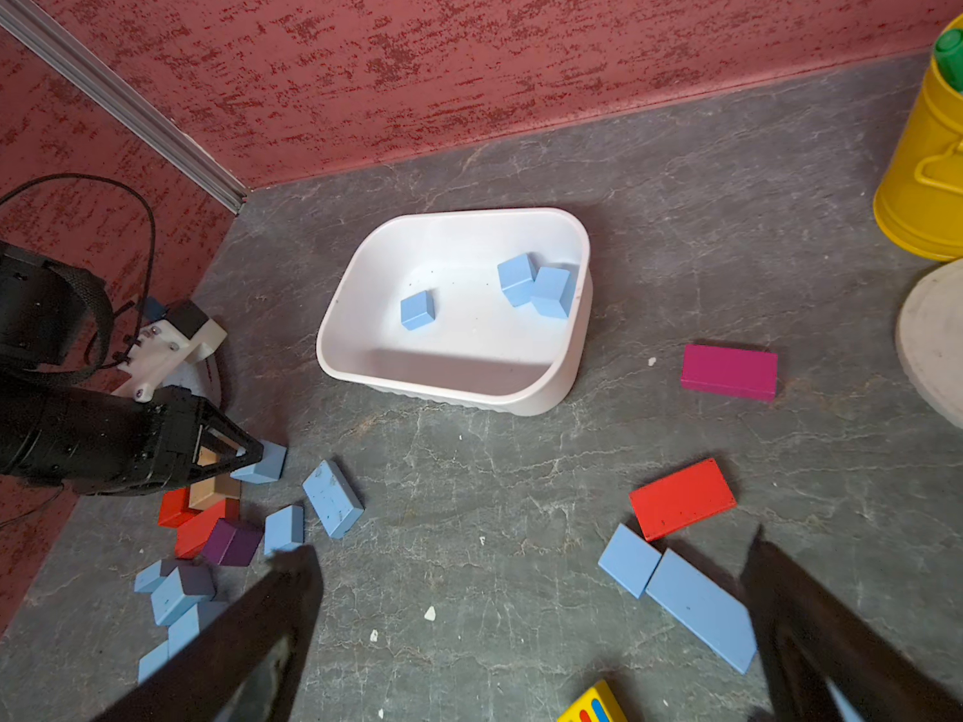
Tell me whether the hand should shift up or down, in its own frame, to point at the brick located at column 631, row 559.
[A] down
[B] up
[A] down
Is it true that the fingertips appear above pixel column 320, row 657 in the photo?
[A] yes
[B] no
[A] yes
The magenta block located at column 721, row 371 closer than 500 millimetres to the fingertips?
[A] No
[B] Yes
[B] Yes
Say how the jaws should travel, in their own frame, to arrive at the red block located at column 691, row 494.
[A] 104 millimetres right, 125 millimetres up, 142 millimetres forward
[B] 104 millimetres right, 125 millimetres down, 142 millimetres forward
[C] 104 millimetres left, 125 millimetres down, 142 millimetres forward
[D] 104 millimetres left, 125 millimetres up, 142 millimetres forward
[B] 104 millimetres right, 125 millimetres down, 142 millimetres forward
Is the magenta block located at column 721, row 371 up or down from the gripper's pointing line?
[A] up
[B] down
[B] down
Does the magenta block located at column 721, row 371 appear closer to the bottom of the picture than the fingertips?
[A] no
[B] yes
[A] no
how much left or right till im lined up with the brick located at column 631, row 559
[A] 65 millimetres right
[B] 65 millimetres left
[A] 65 millimetres right
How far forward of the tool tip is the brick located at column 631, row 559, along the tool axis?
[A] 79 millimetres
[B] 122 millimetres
[B] 122 millimetres
